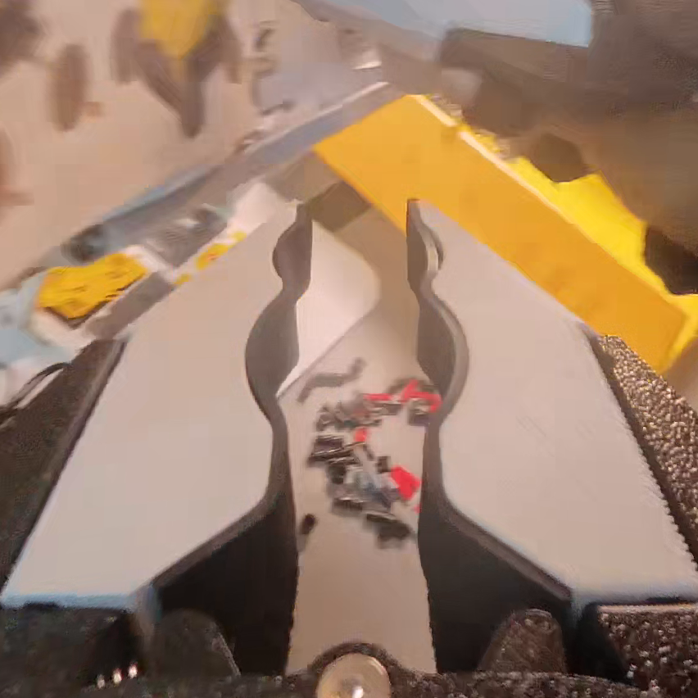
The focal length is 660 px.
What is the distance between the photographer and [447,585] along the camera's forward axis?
0.079 meters

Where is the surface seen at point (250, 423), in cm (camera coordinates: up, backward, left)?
(-0.9, -8.3, 1.2)

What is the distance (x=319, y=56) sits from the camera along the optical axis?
222 millimetres

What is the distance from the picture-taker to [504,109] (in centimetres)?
21.0

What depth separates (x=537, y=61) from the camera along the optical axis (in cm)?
17.5

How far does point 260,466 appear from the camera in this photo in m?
0.078

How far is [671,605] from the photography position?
6.5cm

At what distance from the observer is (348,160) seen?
46.3 centimetres

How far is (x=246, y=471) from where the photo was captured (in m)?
0.078

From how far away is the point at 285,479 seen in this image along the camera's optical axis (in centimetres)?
7.7

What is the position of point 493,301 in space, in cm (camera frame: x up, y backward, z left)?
(0.8, -10.2, -2.3)
